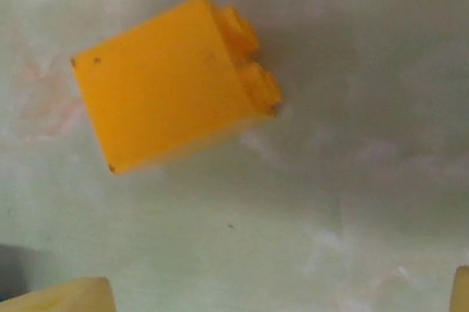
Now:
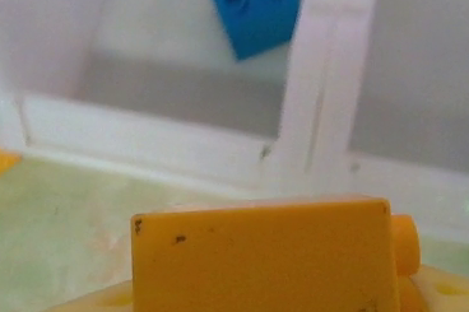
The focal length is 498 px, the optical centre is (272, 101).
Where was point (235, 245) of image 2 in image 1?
moved
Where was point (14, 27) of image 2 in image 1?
out of view
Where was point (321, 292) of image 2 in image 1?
moved
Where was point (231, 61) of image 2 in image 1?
out of view
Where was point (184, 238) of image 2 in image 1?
moved
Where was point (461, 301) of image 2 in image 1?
on the gripper
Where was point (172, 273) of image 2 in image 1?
moved
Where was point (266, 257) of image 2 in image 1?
moved
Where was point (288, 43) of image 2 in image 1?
out of view
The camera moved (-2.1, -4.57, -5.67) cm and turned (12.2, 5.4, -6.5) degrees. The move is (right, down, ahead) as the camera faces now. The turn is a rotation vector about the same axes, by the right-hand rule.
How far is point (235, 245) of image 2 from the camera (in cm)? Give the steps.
Match in image 1: it moved, so can't triangulate
Estimated depth ≈ 6.4 cm
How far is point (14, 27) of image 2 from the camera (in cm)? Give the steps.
Match in image 1: out of view, so can't triangulate
Estimated depth ≈ 17.6 cm
